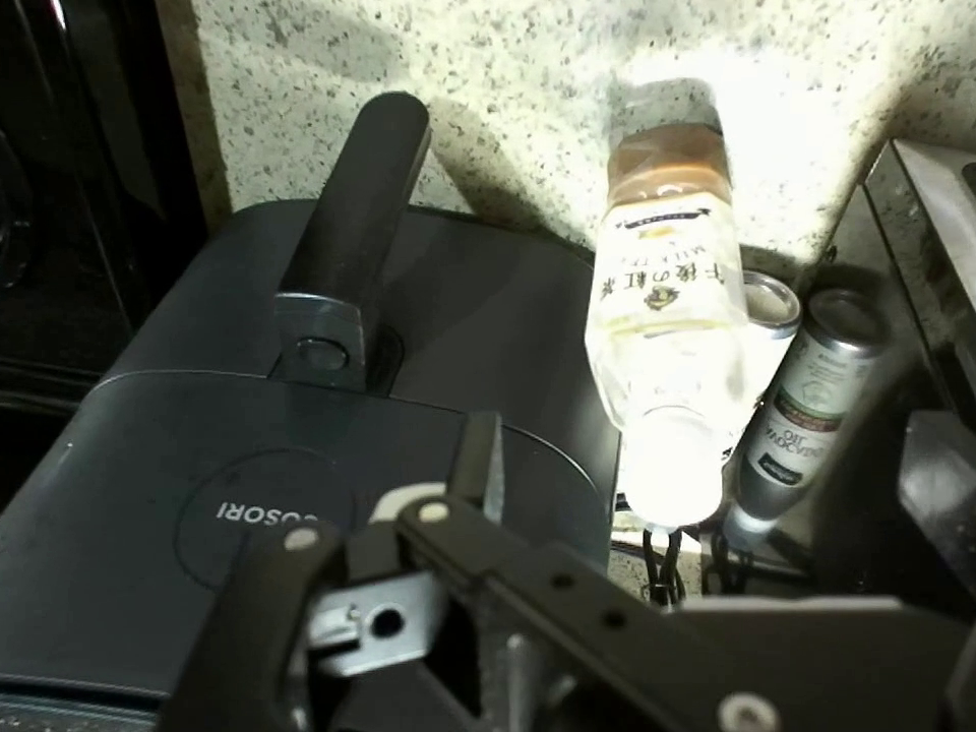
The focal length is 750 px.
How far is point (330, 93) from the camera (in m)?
0.384
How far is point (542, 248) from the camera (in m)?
0.400
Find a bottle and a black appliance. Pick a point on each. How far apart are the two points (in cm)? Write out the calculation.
Bottle: pixel (668, 306), depth: about 26.5 cm
Black appliance: pixel (365, 316), depth: about 28.4 cm
Offset in the image plane: about 11.3 cm
Depth offset = 28.4 - 26.5 = 1.9 cm
Distance = sqrt(offset in the image plane^2 + depth offset^2) = sqrt(11.3^2 + 1.9^2) = 11.5 cm
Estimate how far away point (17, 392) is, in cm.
45.9
